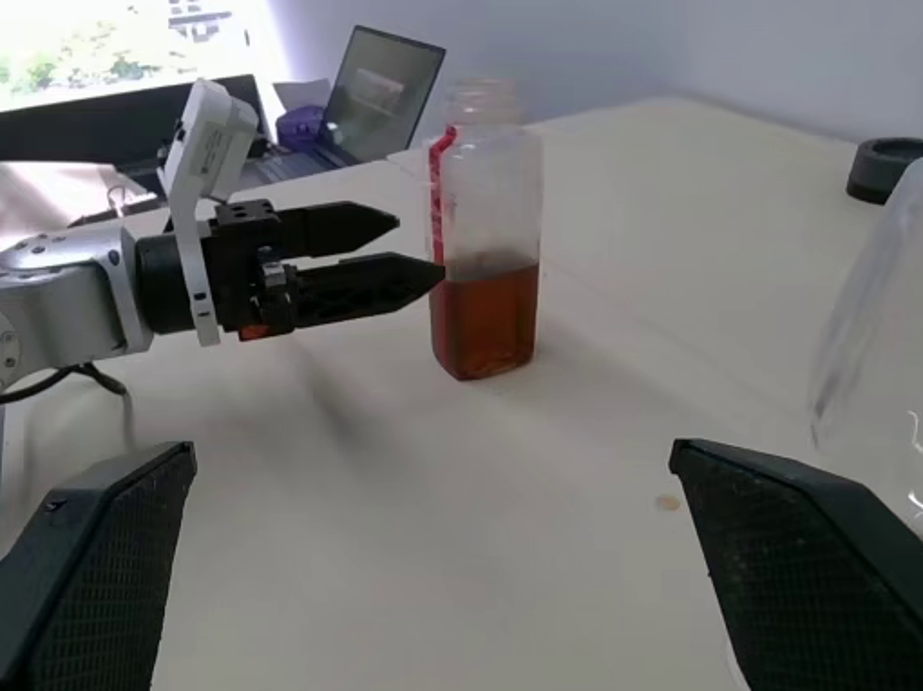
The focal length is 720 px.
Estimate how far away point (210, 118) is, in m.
0.319
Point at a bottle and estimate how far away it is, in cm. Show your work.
Position in the image: (485, 165)
Endpoints: (485, 80), (485, 377)
Apparent size = 377 - 80 = 297 px
Real size: about 15.9 cm
Distance = focal length * real size / apparent size = 720 * 15.9 / 297 = 38.5 cm
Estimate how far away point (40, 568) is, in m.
0.065
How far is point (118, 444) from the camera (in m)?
0.397
